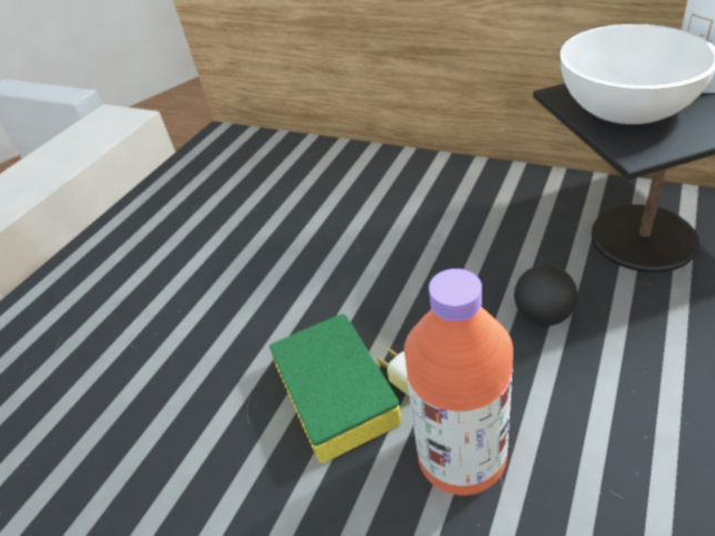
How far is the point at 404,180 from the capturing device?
746 millimetres

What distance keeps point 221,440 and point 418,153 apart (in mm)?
454

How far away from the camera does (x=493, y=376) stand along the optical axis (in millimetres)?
352

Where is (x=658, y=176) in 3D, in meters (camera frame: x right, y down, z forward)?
(0.288, -0.087, 0.548)

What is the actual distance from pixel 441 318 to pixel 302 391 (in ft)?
0.61

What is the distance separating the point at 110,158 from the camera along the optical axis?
4.820 feet

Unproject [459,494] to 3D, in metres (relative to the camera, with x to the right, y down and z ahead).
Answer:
(0.076, 0.168, 0.436)

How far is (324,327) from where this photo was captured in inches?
21.14

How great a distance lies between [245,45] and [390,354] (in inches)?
20.49

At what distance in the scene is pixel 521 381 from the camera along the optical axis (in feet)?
1.65

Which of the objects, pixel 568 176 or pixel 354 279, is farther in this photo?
pixel 568 176

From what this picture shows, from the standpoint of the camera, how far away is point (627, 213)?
629mm

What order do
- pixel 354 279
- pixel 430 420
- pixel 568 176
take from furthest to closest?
1. pixel 568 176
2. pixel 354 279
3. pixel 430 420

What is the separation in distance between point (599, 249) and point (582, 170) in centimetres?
15.4

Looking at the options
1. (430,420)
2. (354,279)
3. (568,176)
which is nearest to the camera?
(430,420)

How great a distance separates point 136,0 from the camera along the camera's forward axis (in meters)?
2.50

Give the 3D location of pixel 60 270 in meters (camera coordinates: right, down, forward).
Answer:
(-0.339, 0.003, 0.706)

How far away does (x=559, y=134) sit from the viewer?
2.332ft

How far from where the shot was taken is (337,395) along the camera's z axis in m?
0.48

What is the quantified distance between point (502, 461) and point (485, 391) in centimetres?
10.7

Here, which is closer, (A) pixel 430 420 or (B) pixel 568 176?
(A) pixel 430 420

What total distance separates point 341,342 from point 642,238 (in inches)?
13.15

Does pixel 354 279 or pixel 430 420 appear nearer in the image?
pixel 430 420
